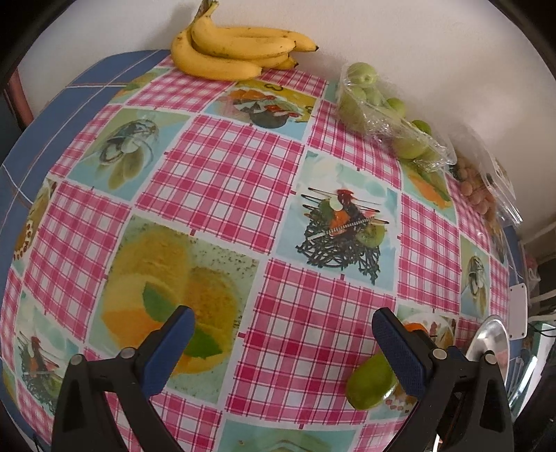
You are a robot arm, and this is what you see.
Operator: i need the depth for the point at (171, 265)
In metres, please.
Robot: 0.140 metres
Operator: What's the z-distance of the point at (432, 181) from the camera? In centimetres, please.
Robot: 24.9 centimetres
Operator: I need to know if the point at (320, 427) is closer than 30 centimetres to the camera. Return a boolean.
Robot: True
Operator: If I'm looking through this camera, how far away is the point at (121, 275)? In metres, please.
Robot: 0.128 metres
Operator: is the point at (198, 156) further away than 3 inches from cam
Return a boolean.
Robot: True
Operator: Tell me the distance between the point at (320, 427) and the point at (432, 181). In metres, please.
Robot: 0.333 metres
